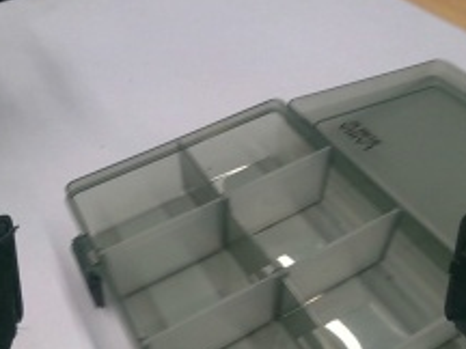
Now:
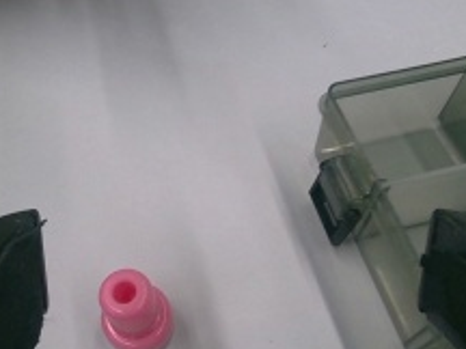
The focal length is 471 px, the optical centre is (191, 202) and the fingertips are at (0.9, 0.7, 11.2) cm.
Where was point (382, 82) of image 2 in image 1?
[110, 173]
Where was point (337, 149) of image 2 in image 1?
[78, 234]
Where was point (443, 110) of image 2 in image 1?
[184, 181]
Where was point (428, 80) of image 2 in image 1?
[150, 164]
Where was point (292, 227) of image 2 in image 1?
[70, 298]
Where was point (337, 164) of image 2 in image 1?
[76, 244]
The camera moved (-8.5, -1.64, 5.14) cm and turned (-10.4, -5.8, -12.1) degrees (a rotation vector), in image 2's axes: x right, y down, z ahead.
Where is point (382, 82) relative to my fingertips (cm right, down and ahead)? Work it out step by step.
Match in image 1: (110, 173)
Lens distortion: small
Without the rotation = (110, 173) rotated by (10.4, 5.8, 12.1) degrees = (174, 75)
Shift in x = 174 − 382 = -208 px
Pixels from centre = 174 − 191 = -17 px
Depth = (focal length × move right − pixels from centre × move ahead) / shift = (471 × (-8.5) − (-17) × 5.14) / (-208) = (-4003.5 − (-87.38)) / (-208) = -3916.12 / (-208) = 18.8 cm
Right of the camera = (x − centre x) × depth / focal length = (382 − 191) × 18.8 / 471 = 7.6 cm
Down from the camera = (y − centre y) × depth / focal length = (82 − 202) × 18.8 / 471 = -4.8 cm
From the fingertips = (right, down, depth) − fingertips = (7.6, -4.8, 18.8) − (0.9, 0.7, 11.2) = (6.7, -5.5, 7.6) cm
Between the fingers? no
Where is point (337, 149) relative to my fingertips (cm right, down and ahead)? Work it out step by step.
Match in image 1: (78, 234)
Lens distortion: small
Without the rotation = (78, 234) rotated by (10.4, 5.8, 12.1) degrees = (131, 130)
Shift in x = 131 − 337 = -206 px
Pixels from centre = 131 − 191 = -60 px
Depth = (focal length × move right − pixels from centre × move ahead) / shift = (471 × (-8.5) − (-60) × 5.14) / (-206) = (-4003.5 − (-308.4)) / (-206) = -3695.1 / (-206) = 17.9 cm
Right of the camera = (x − centre x) × depth / focal length = (337 − 191) × 17.9 / 471 = 5.5 cm
Down from the camera = (y − centre y) × depth / focal length = (149 − 202) × 17.9 / 471 = -2.0 cm
From the fingertips = (right, down, depth) − fingertips = (5.5, -2.0, 17.9) − (0.9, 0.7, 11.2) = (4.6, -2.7, 6.7) cm
Between the fingers? no
